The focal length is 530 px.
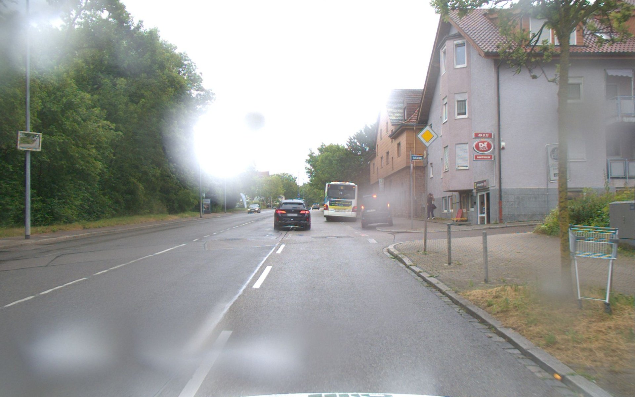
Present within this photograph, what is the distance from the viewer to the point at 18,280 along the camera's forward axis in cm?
1009

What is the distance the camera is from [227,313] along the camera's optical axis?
705cm

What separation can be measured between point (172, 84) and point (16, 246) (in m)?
25.6

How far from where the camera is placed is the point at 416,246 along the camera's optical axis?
15.5 metres

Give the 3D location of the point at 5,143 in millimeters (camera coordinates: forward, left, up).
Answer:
(23594, 14039, 2179)

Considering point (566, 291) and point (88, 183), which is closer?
point (566, 291)

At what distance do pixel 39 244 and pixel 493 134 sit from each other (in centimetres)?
2080

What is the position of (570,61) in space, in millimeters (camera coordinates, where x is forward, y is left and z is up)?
(6959, -3221, 1667)

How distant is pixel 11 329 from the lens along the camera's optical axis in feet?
20.1

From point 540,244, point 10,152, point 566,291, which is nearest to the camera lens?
point 566,291

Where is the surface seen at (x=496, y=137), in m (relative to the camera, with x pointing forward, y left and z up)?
(26.43, -8.61, 2.70)

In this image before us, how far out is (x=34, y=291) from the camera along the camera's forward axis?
8.61m

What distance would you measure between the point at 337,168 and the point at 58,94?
39.8 metres

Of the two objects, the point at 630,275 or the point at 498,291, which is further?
the point at 630,275

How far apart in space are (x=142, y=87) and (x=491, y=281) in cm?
3978

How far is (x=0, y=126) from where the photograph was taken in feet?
77.8

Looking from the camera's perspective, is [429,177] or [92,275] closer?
[92,275]

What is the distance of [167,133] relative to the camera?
4129 centimetres

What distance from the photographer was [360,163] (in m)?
64.4

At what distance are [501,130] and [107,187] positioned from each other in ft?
94.7

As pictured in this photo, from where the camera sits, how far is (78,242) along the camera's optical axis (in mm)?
20688

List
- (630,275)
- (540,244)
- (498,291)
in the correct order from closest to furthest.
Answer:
(498,291)
(630,275)
(540,244)

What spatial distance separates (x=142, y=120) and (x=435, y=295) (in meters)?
38.3
